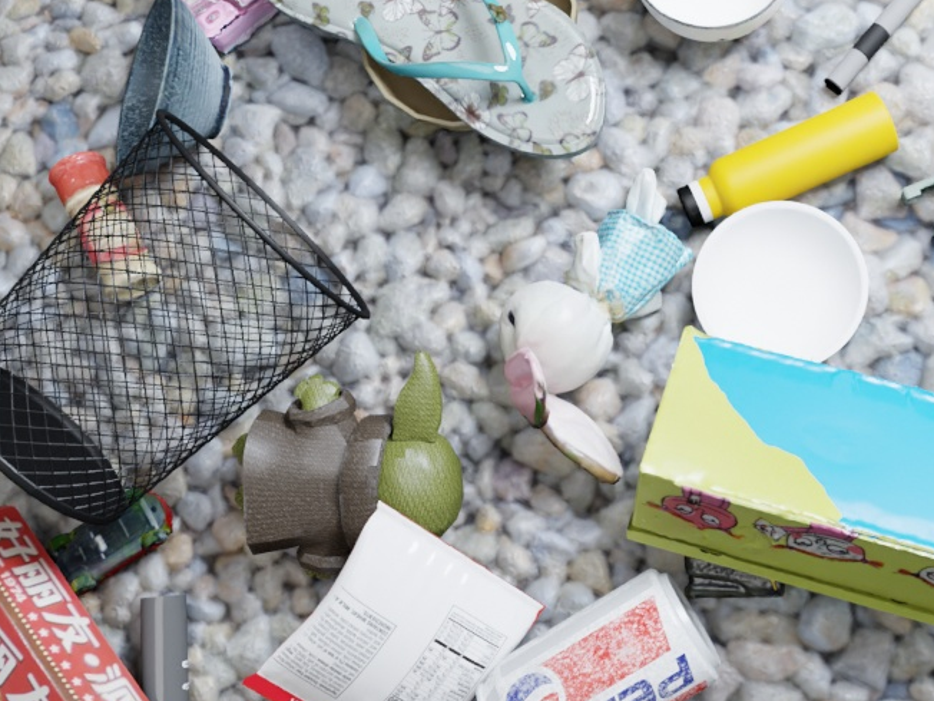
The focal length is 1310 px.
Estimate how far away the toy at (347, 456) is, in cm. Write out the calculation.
Opposite edges: (240, 498), (455, 451)
Actual size ≈ 14.2 cm
Apparent size = √((455 - 240)² + (498 - 451)²) = 220 px
Distance = focal length × actual size / apparent size = 1310 × 14.2 / 220 = 84.6 cm
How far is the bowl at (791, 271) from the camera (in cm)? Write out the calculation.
Opposite edges: (691, 281), (868, 281)
Actual size ≈ 11.5 cm
Apparent size = 868 - 691 = 177 px
Distance = focal length × actual size / apparent size = 1310 × 11.5 / 177 = 85.1 cm
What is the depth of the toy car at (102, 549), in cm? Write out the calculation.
Opposite edges: (62, 572), (168, 504)
Actual size ≈ 8.6 cm
Apparent size = √((168 - 62)² + (572 - 504)²) = 126 px
Distance = focal length × actual size / apparent size = 1310 × 8.6 / 126 = 89.4 cm
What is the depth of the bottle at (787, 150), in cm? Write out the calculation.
Opposite edges: (684, 210), (892, 118)
Actual size ≈ 15.0 cm
Apparent size = √((892 - 684)² + (210 - 118)²) = 227 px
Distance = focal length × actual size / apparent size = 1310 × 15.0 / 227 = 86.6 cm
